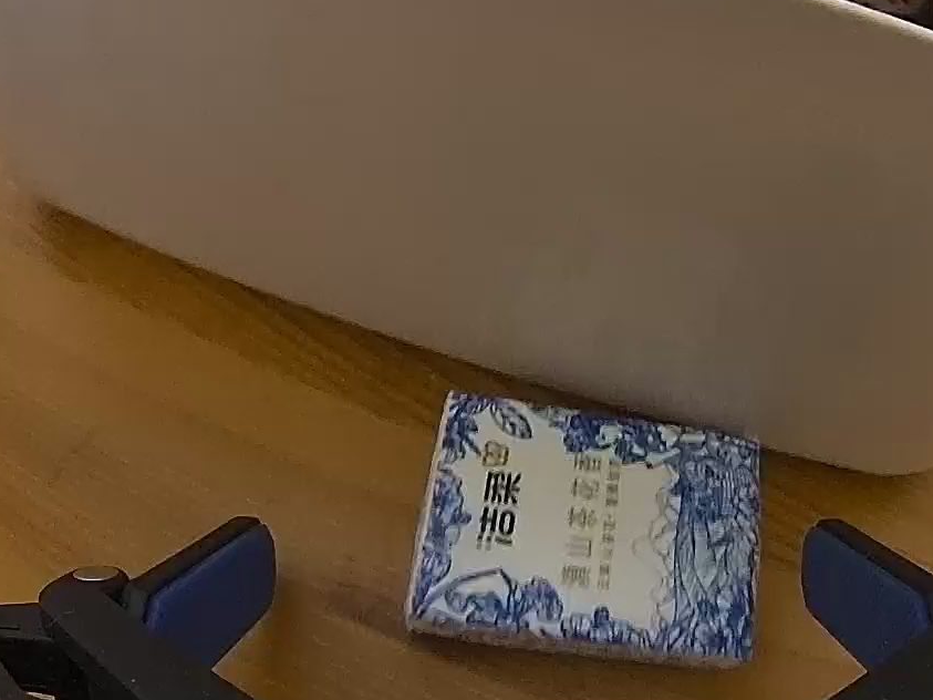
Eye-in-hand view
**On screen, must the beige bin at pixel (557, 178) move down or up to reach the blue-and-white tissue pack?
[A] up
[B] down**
[B] down

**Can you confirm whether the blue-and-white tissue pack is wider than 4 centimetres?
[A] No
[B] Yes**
[B] Yes

